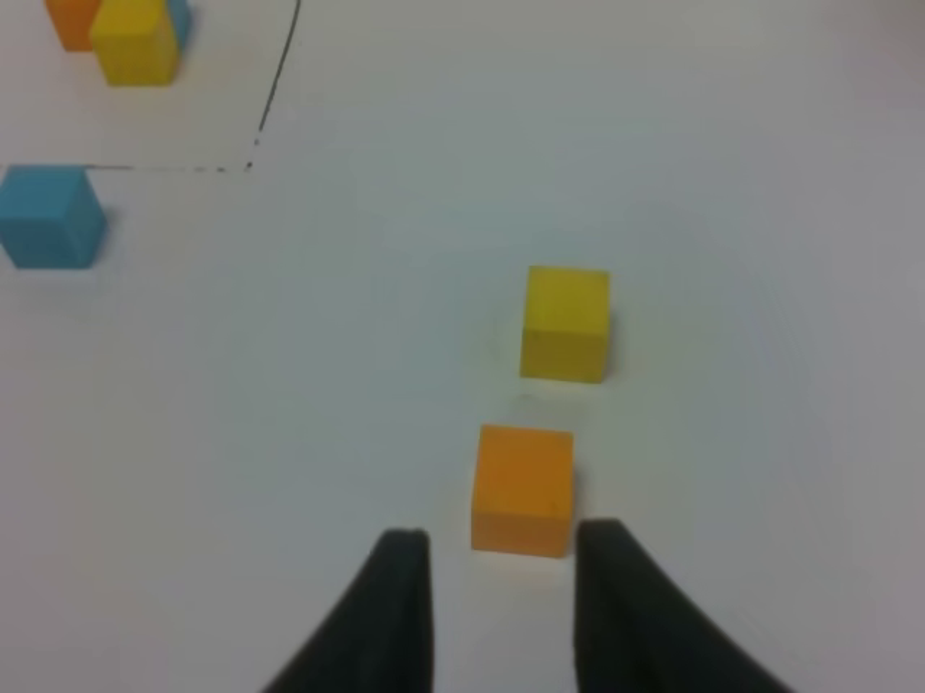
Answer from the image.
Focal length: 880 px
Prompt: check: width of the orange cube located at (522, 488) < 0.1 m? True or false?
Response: true

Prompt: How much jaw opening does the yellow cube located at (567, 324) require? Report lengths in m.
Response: about 0.041 m

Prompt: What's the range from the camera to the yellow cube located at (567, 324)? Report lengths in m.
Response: about 0.414 m

